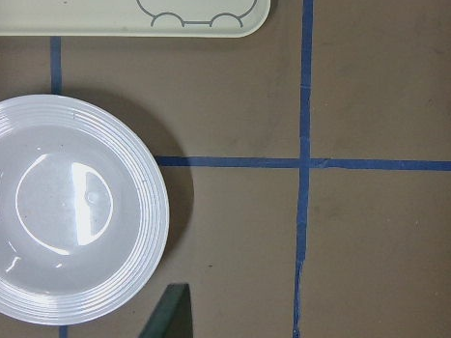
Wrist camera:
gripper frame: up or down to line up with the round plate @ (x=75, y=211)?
down
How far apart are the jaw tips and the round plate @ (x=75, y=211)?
14.5 inches
